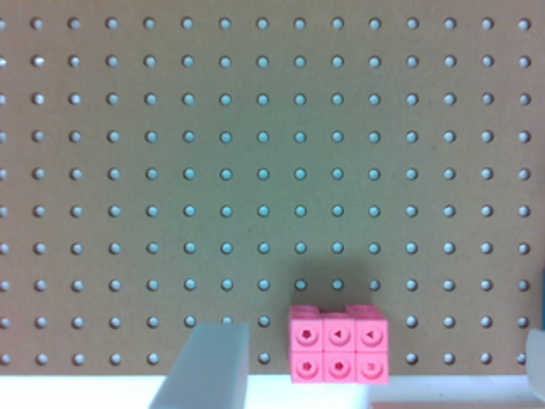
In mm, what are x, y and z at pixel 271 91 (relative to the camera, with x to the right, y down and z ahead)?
(-1, -76, 354)

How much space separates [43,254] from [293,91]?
0.202 meters

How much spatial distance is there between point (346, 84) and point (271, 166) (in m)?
0.075

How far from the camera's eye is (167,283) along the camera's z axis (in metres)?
0.356

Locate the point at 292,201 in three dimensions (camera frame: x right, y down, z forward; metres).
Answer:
(0.012, -0.001, 0.355)

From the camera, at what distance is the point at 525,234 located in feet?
1.172

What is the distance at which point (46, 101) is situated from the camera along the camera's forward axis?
1.158ft

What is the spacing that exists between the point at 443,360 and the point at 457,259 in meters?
0.069

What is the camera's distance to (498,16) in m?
0.354

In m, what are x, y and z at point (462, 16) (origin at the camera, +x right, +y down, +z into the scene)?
(0.127, -0.126, 0.354)

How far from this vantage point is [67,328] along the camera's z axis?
35.6cm

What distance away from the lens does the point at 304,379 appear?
0.320 m

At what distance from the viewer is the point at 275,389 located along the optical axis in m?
0.361

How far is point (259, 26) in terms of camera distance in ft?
1.165

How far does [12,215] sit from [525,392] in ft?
1.214

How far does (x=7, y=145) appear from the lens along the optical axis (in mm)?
353

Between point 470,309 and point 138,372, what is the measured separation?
0.753 ft

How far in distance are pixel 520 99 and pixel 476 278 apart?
12.4cm
